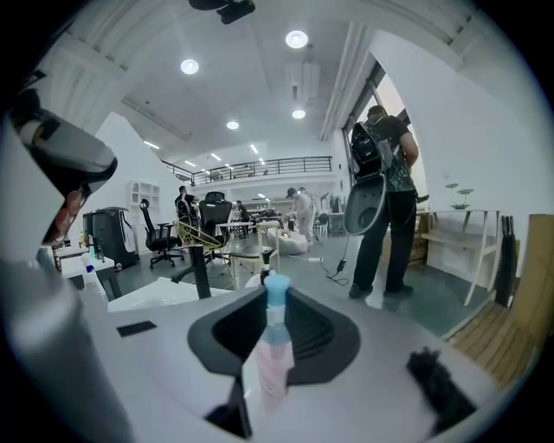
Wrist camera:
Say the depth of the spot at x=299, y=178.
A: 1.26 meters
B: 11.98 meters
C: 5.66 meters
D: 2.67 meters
C

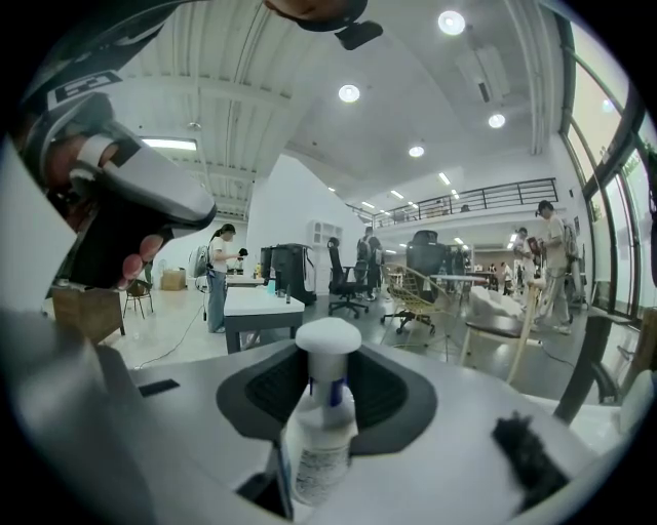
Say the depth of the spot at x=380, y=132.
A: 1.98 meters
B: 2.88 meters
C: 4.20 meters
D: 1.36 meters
C

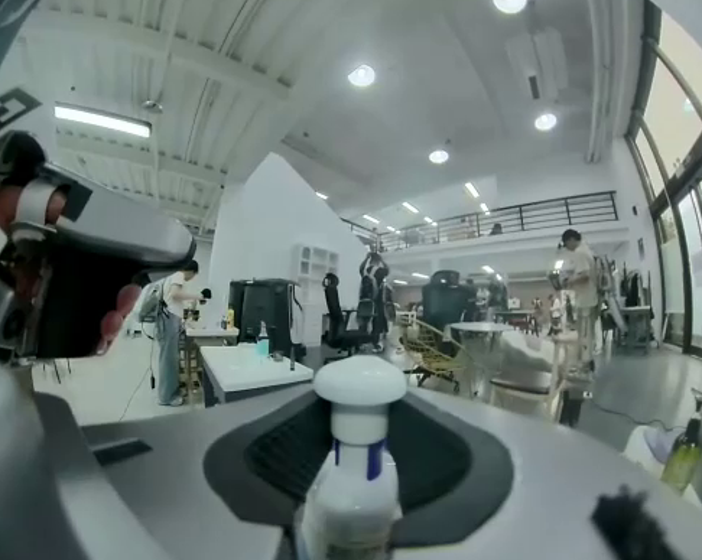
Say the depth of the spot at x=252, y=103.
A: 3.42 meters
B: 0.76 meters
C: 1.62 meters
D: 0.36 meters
C

